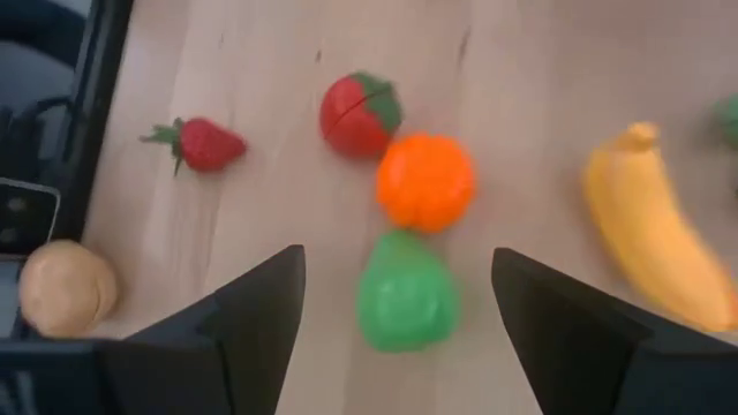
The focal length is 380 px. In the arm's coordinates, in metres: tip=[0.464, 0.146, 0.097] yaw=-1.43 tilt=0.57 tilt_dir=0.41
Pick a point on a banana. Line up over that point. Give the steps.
Banana: pixel (648, 240)
Where the gripper would land: (415, 274)
Error right in the image ≈ 0.106 m
Error up in the image ≈ 0.015 m
Image right, in the arm's axes = (cos(yaw), sin(yaw)) = (cos(-1.43), sin(-1.43)) = (0.140, -0.990)
Image up, in the arm's axes = (-sin(yaw), cos(yaw)) = (0.990, 0.140)
Move = error right × image right + error up × image up = 0.106 × (0.140, -0.990) + 0.015 × (0.990, 0.140) = (0.030, -0.103) m
Goal = tip + move = (0.464, 0.146) + (0.030, -0.103) = (0.494, 0.043) m
Distance to move = √(0.030² + (-0.103)²) = 0.107 m
Lined up to begin with (within 0.02 m)? 0.107 ≥ 0.02, so no
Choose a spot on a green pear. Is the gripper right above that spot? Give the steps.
Green pear: pixel (405, 293)
Where the gripper would land: (415, 274)
Error right in the image ≈ -0.004 m
Error up in the image ≈ -0.008 m
Image right, in the arm's axes = (cos(yaw), sin(yaw)) = (cos(-1.43), sin(-1.43)) = (0.140, -0.990)
Image up, in the arm's axes = (-sin(yaw), cos(yaw)) = (0.990, 0.140)
Move = error right × image right + error up × image up = -0.004 × (0.140, -0.990) + (-0.008) × (0.990, 0.140) = (-0.008, 0.003) m
Goal = tip + move = (0.464, 0.146) + (-0.008, 0.003) = (0.456, 0.149) m
Distance to move = √((-0.008)² + 0.003²) = 0.009 m
Lined up (within 0.02 m)? 0.009 < 0.02, so yes
